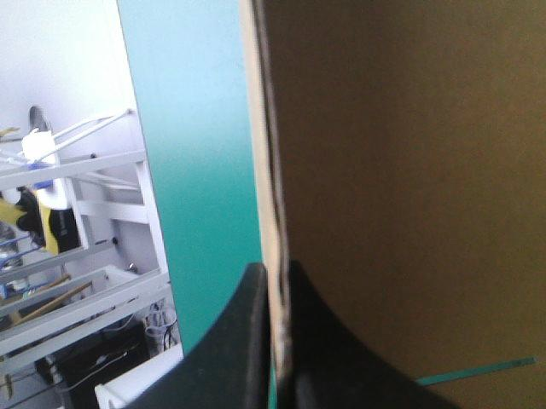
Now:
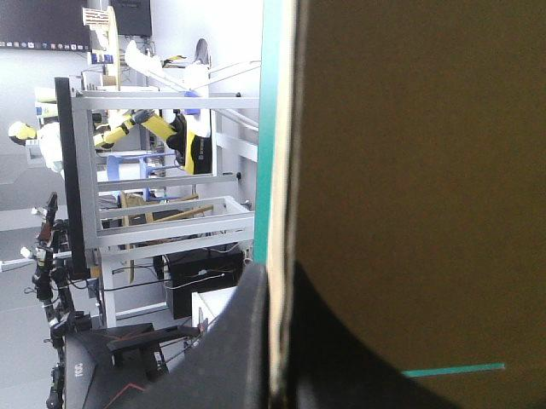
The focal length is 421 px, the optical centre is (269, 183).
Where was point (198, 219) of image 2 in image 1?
[80, 302]
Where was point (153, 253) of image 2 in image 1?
[33, 358]
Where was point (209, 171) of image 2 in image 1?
[78, 245]
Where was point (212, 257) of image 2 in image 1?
[107, 339]
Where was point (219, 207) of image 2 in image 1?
[100, 281]
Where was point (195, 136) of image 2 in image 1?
[52, 211]
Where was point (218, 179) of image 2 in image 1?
[91, 250]
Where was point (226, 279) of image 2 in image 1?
[131, 358]
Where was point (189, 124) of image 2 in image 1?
[42, 200]
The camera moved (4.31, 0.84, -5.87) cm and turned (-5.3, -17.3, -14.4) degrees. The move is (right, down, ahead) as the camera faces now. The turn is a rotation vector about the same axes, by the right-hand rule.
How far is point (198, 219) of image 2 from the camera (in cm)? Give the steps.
Match in image 1: (80, 302)
Lens distortion: small
Corrected for the turn = (80, 302) rotated by (5.3, 17.3, 14.4) degrees = (203, 222)
Disparity in x = 203 - 198 = 5 px, too small to triangulate
Depth ≈ 196.8 cm
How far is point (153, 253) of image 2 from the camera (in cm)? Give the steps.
Match in image 1: (33, 358)
Lens distortion: small
Corrected for the turn = (33, 358) rotated by (5.3, 17.3, 14.4) degrees = (157, 257)
Disparity in x = 157 - 153 = 4 px, too small to triangulate
Depth ≈ 195.3 cm
